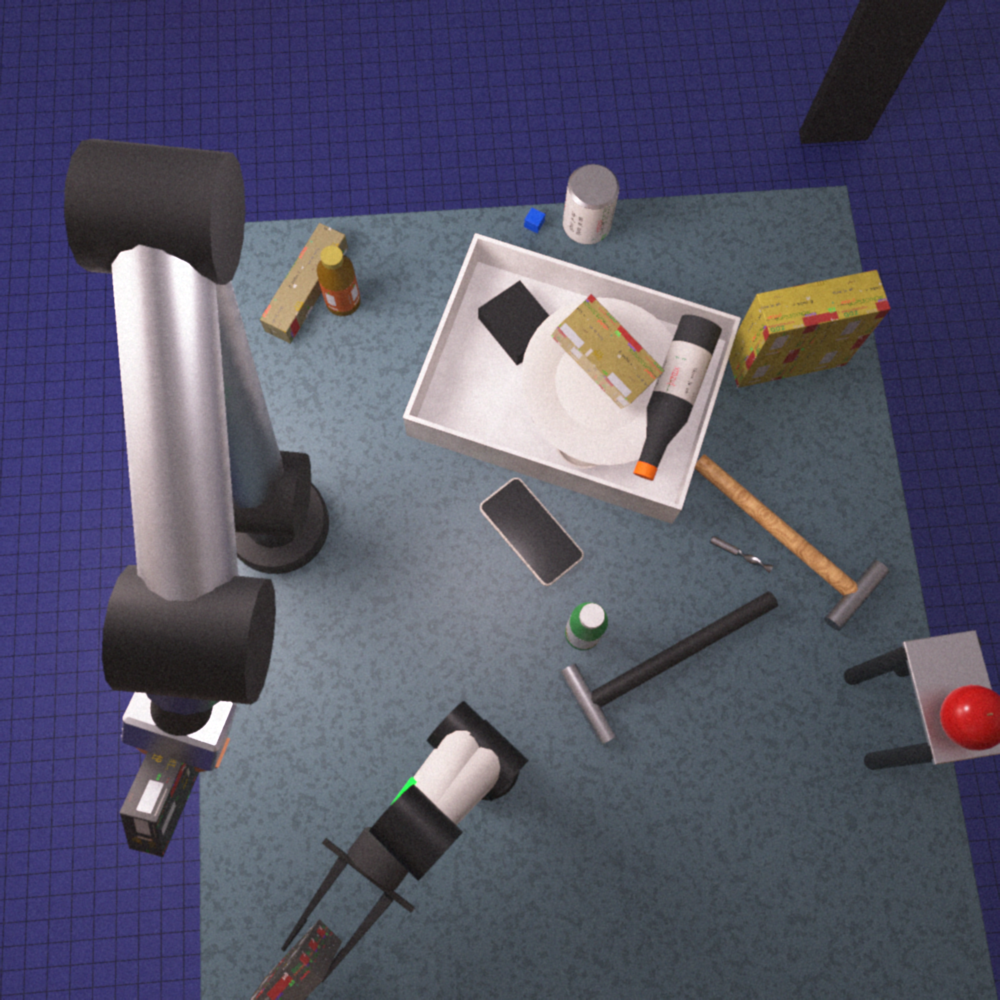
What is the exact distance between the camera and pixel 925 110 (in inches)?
107.67

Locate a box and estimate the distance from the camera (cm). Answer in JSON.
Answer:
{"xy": [607, 352], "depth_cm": 150.3}

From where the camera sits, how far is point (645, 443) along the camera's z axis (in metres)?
1.546

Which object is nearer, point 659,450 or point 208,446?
point 208,446

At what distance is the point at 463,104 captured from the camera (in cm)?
271.6

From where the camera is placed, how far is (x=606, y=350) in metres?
1.503

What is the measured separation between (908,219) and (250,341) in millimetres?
1720

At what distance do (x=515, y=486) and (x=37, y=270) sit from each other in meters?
1.548

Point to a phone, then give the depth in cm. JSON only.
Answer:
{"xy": [531, 531], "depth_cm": 157.3}

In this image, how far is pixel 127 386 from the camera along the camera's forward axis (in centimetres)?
93.4

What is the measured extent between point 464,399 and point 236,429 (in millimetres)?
490

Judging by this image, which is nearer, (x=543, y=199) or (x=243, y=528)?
(x=243, y=528)

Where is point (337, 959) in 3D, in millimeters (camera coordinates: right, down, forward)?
(-185, 524, 1279)

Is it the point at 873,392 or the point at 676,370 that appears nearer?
the point at 676,370

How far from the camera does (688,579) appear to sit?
5.139 feet

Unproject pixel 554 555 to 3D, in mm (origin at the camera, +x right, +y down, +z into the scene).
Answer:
(76, 77, 1564)

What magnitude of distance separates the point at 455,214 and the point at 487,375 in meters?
0.270

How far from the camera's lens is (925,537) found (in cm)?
243.7

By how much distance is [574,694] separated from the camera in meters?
1.498
